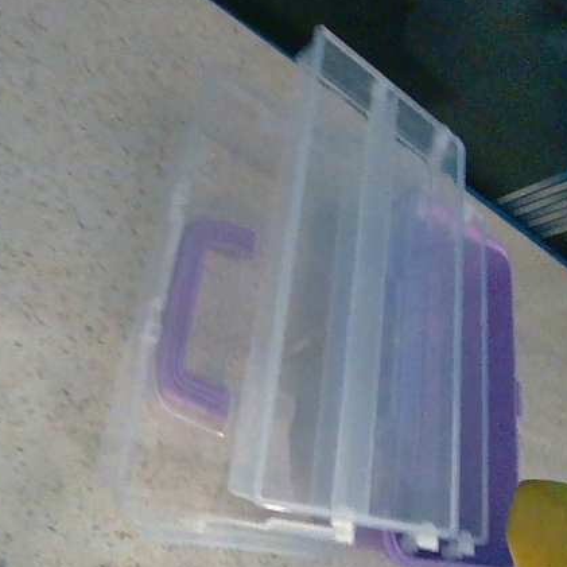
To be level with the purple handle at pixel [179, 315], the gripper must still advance 22.6 centimeters.
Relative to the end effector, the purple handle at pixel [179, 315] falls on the left.
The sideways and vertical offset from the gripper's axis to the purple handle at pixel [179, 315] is 4.2 centimeters left and 7.8 centimeters down.
